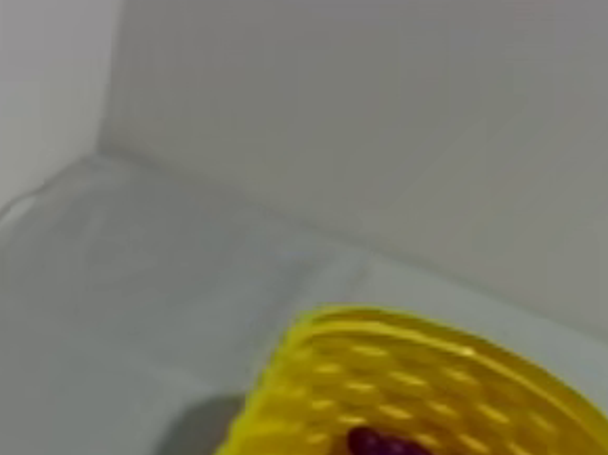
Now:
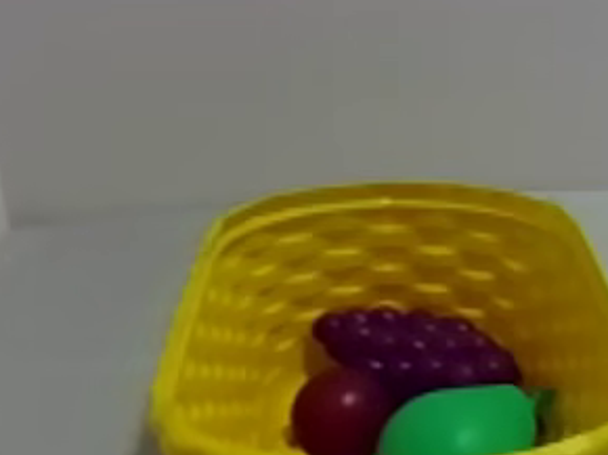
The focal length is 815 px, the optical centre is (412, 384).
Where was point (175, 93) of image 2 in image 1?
[305, 95]
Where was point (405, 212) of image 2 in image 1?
[482, 369]
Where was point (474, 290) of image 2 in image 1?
out of view
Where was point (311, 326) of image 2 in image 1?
[347, 431]
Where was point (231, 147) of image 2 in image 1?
[336, 170]
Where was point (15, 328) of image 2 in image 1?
[60, 271]
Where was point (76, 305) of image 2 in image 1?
[127, 273]
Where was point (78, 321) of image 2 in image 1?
[123, 295]
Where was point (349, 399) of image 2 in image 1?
out of view
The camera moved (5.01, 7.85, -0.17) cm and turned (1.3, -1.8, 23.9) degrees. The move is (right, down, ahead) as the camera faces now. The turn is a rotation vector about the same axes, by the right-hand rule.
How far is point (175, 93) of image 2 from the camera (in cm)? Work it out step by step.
Match in image 1: (305, 95)
Lens distortion: too large to triangulate
Depth by eye ≈ 64.9 cm
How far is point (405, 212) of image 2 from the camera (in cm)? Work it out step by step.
Match in image 1: (482, 369)
Lens distortion: small
With the camera's turn undone = (482, 369) rotated by (-1.3, 1.8, -23.9) degrees = (499, 355)
Shift in y = 355 - 212 = 143 px
Pixels from centre = 355 - 384 = -29 px
Depth = (focal length · move down - pixels from centre · move ahead) / shift = (815 · 7.85 - (-29) · (-0.17)) / 143 = (6397.75 - 4.93) / 143 = 6392.82 / 143 = 44.7 cm
